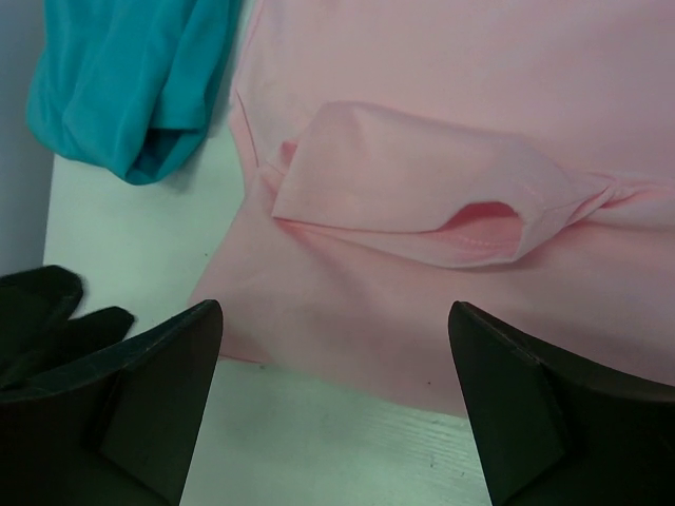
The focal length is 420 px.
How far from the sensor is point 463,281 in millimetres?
198

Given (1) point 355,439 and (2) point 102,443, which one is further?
(1) point 355,439

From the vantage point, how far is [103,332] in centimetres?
19.5

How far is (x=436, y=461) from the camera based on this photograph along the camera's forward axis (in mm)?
198

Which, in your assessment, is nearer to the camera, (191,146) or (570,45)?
(570,45)

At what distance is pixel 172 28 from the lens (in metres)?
0.274

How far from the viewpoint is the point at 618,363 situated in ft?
0.538

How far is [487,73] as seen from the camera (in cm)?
19.8

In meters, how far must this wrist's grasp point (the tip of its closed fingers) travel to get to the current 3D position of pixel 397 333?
0.076

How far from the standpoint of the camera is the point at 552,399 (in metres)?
0.075

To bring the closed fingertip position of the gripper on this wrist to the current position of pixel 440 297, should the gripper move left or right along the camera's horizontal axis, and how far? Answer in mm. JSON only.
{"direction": "right", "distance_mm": 54}

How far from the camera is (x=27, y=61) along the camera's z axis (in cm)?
43.2

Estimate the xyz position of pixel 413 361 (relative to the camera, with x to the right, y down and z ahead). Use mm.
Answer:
(39, 55, 207)

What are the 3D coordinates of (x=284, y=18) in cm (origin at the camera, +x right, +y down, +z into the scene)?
(-3.3, -15.1, 26.7)

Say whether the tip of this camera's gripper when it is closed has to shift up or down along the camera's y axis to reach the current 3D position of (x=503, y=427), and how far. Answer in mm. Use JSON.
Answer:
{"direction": "down", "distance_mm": 23}

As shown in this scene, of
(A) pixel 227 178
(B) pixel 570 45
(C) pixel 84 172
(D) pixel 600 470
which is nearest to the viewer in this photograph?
(D) pixel 600 470

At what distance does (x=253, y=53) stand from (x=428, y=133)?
0.146m

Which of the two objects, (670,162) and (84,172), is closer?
(670,162)

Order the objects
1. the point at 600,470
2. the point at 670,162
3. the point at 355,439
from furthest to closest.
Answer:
1. the point at 355,439
2. the point at 670,162
3. the point at 600,470

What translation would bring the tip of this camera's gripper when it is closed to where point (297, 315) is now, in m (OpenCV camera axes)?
(-0.019, 0.019, 0.095)

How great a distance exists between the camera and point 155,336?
106 mm

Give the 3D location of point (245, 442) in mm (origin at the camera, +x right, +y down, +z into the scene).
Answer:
(-57, 120, 260)

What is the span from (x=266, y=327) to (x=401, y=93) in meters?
0.152

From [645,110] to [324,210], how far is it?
15.3 cm

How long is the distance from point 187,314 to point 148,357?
3.3cm

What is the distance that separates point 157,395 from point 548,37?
0.209m
